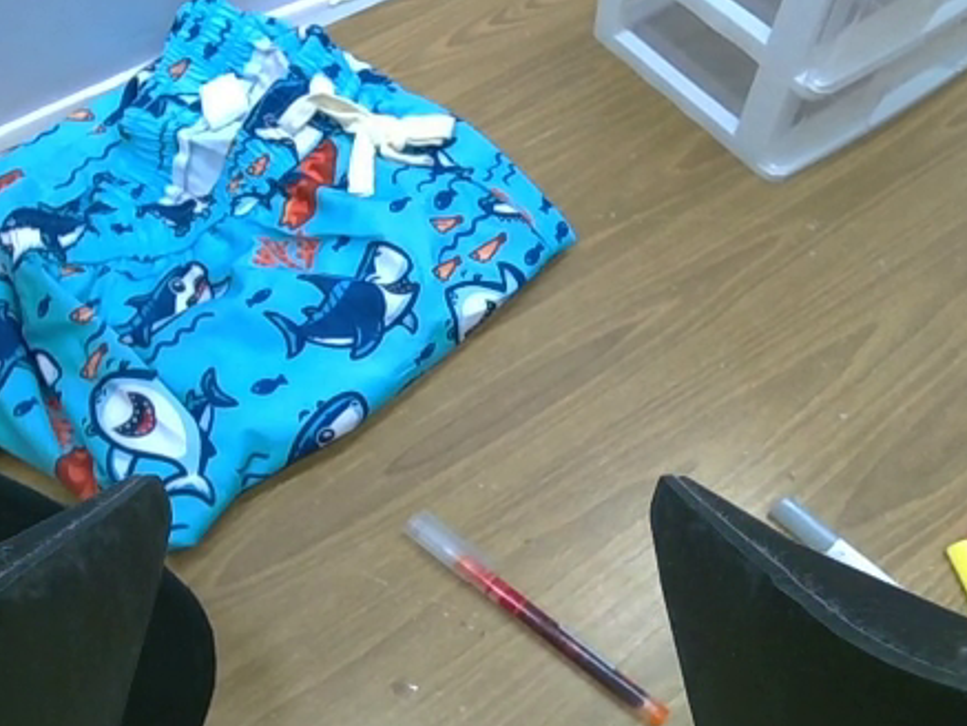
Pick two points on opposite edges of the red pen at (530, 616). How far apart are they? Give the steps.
Real size ≈ 14.2 cm
Opposite edges: (411, 519), (661, 724)
Size in pixels = √((661 − 411)² + (724 − 519)²) = 323 px
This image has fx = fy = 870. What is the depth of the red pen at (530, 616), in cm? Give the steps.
Distance from the camera = focal length × real size ÷ size in pixels = 870 × 14.2 ÷ 323 = 38.2 cm
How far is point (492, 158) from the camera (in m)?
0.494
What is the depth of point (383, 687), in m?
0.382
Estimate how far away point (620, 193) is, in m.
0.512
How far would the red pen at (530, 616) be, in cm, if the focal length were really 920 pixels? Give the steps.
Distance from the camera = focal length × real size ÷ size in pixels = 920 × 14.2 ÷ 323 = 40.4 cm
